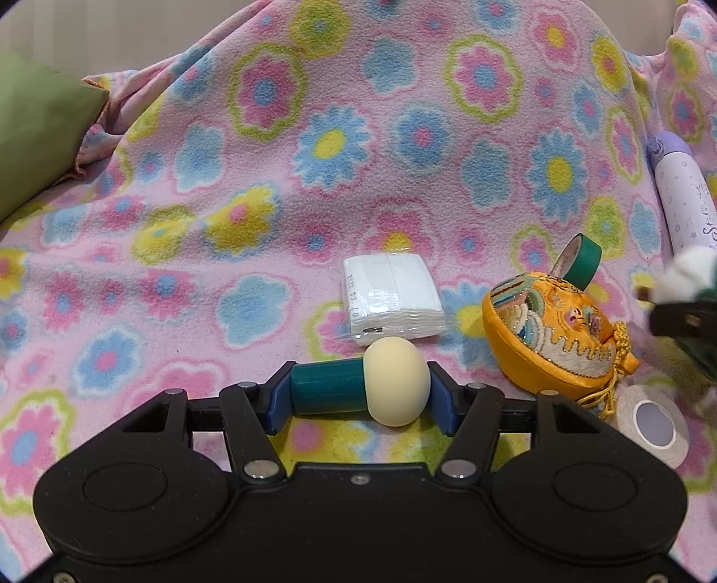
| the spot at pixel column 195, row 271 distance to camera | 0.207 m |
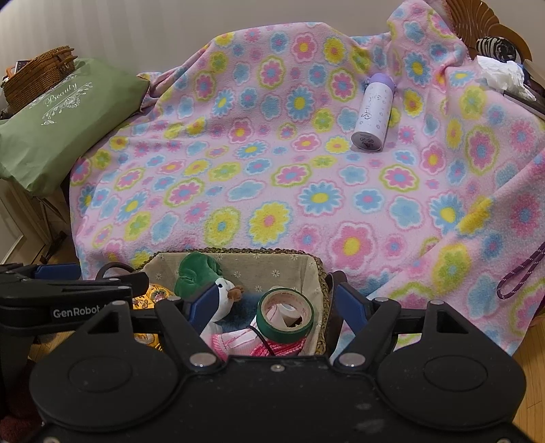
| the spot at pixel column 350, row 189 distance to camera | 0.369 m |
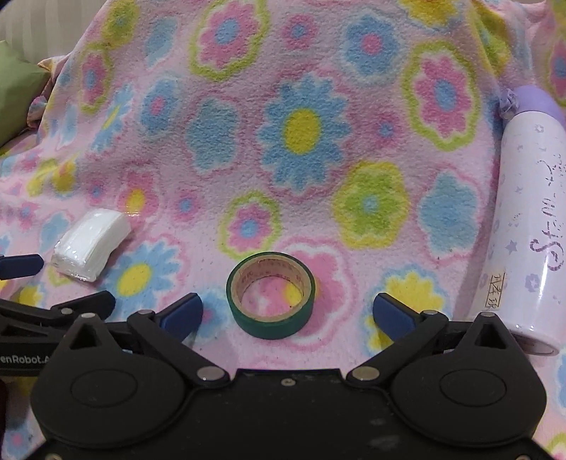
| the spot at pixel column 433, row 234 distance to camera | 0.153 m |
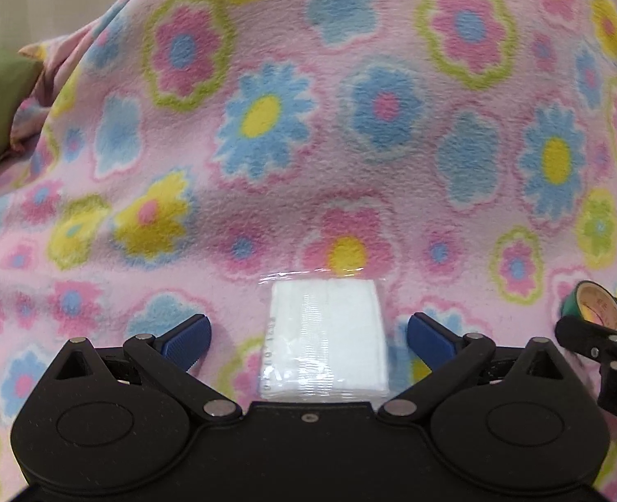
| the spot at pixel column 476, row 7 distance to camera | 0.119 m |
